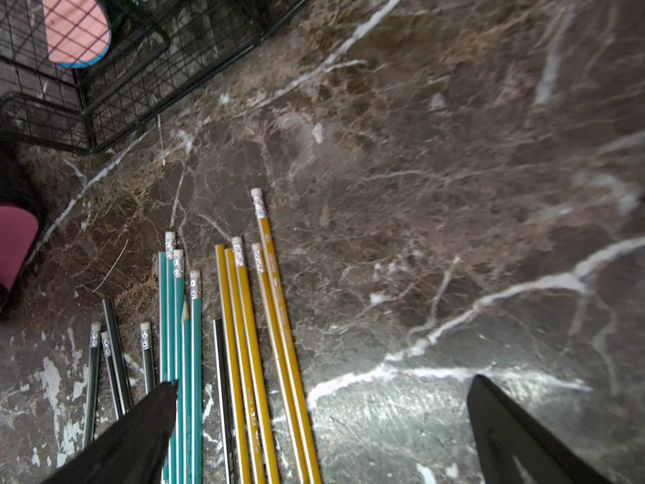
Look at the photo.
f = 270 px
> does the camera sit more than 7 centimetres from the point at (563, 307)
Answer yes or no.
Yes.
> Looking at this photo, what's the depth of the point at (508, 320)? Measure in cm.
14.3
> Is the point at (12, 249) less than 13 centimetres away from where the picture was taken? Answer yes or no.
No.
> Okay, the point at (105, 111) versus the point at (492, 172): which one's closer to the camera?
point at (492, 172)
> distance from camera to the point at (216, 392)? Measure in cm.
19.9
